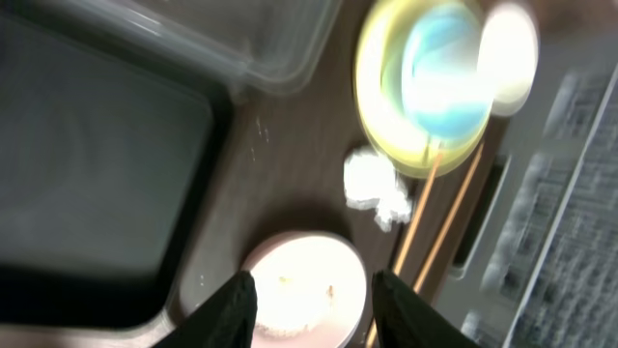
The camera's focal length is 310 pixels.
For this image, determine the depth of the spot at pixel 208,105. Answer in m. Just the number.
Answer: 0.247
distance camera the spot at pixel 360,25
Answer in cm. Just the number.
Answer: 29.4
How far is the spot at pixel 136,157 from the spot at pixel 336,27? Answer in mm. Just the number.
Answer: 201
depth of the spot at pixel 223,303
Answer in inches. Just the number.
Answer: 2.9
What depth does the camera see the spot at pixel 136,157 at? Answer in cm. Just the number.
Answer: 23.1
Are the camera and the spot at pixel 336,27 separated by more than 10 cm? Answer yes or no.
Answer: yes
